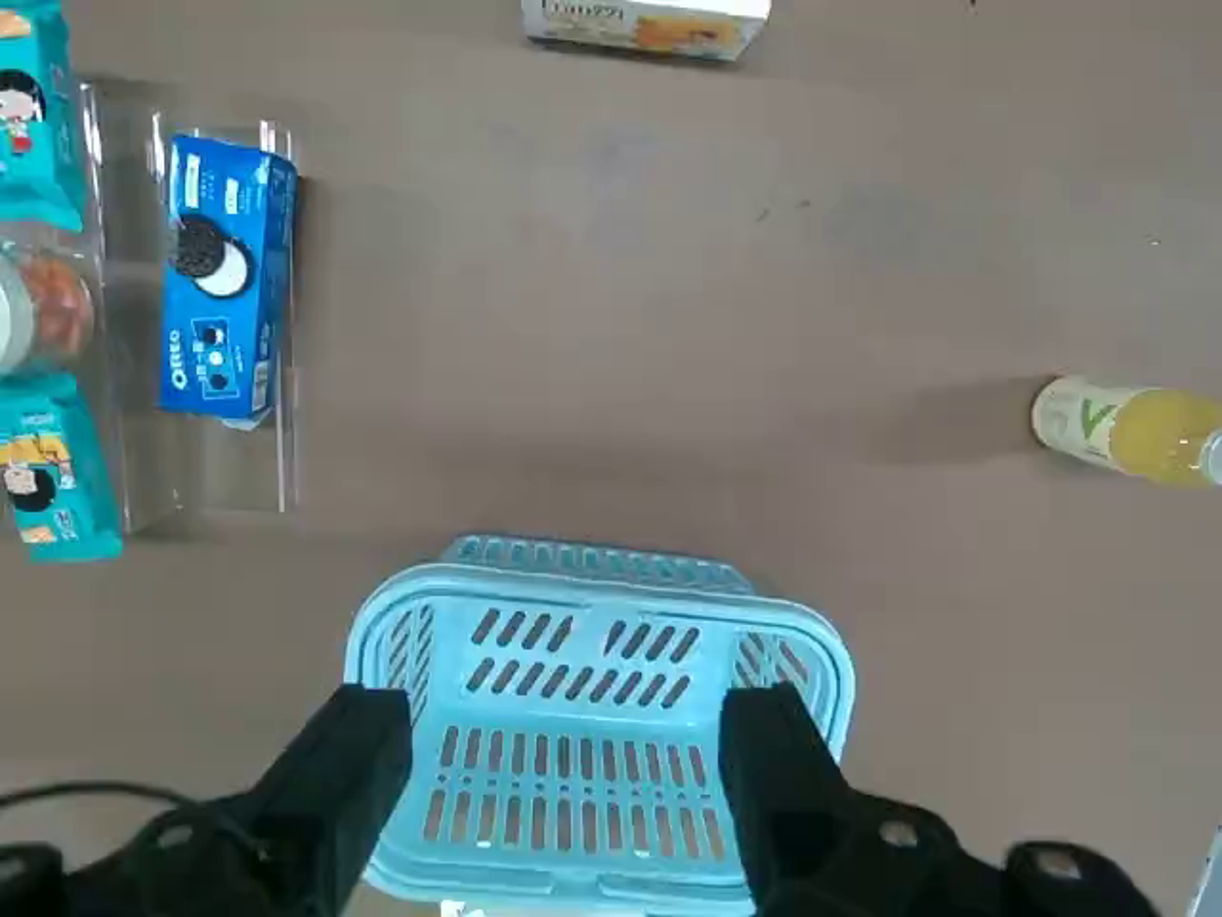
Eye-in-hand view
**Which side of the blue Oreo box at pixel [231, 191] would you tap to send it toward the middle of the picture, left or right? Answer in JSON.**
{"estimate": "left"}

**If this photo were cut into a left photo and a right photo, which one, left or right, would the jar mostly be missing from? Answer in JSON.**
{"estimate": "right"}

